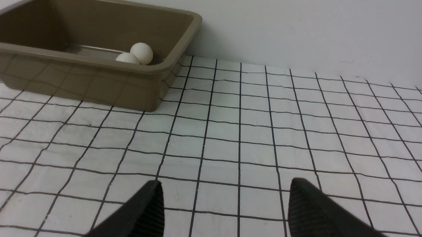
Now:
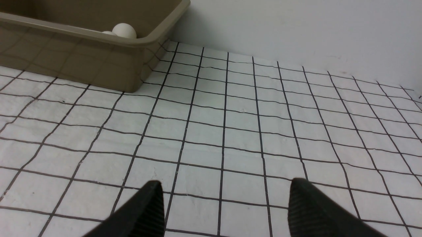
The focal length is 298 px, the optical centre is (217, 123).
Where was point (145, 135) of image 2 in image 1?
[166, 154]
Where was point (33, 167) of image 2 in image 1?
[68, 191]
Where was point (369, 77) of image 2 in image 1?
[382, 80]
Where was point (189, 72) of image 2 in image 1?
[204, 87]
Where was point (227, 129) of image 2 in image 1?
[242, 144]
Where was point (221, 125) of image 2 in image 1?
[237, 140]
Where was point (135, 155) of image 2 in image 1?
[158, 175]
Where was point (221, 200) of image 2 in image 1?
[239, 216]
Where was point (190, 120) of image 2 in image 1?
[207, 137]
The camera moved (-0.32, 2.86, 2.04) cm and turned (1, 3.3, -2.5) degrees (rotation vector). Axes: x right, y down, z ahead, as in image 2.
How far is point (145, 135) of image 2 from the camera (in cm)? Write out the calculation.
Same point in image 1: (166, 154)
Lens distortion: small
Corrected for the turn = (166, 154) rotated by (-1, -3.3, 2.5) degrees = (147, 157)
Parallax in y = 157 - 135 = 22 px
Pixels from centre = 157 - 123 = 34 px
Depth = (focal length · move down - pixels from centre · move ahead) / parallax = (298 · 2.86 - 34 · 2.04) / 22 = (852.28 - 69.36) / 22 = 782.92 / 22 = 35.6 cm
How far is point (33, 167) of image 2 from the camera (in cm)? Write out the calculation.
Same point in image 1: (68, 191)
Lens distortion: small
Corrected for the turn = (68, 191) rotated by (-1, -3.3, 2.5) degrees = (42, 192)
Parallax in y = 192 - 167 = 25 px
Pixels from centre = 192 - 123 = 69 px
Depth = (focal length · move down - pixels from centre · move ahead) / parallax = (298 · 2.86 - 69 · 2.04) / 25 = (852.28 - 140.76) / 25 = 711.52 / 25 = 28.5 cm
